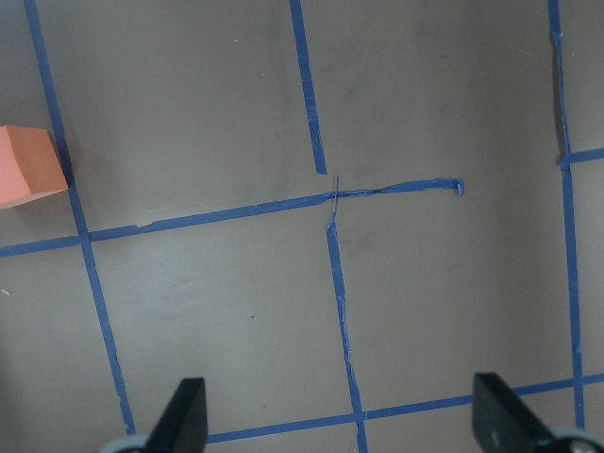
**how far left-right is the orange block relative to the hand**
Left by 10.0 inches

**Teleop check — nudging the hand 20 inches forward, would it still be short of the orange block? True or false?**
False

